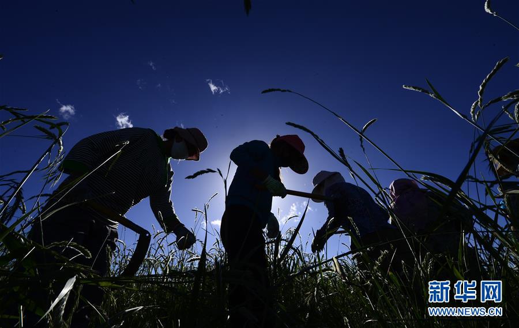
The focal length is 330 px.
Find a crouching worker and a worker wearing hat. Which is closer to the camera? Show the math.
Crouching worker: pixel (253, 223), depth: about 201.4 cm
Worker wearing hat: pixel (348, 212), depth: about 256.0 cm
Depths: 201.4 < 256.0
Closer to the camera: crouching worker
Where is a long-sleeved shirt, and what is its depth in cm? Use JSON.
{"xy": [123, 173], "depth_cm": 196.3}
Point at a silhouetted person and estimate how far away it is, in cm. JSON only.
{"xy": [114, 196], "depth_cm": 192.7}
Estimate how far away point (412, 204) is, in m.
2.342
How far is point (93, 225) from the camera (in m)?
1.787
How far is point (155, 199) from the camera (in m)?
2.422
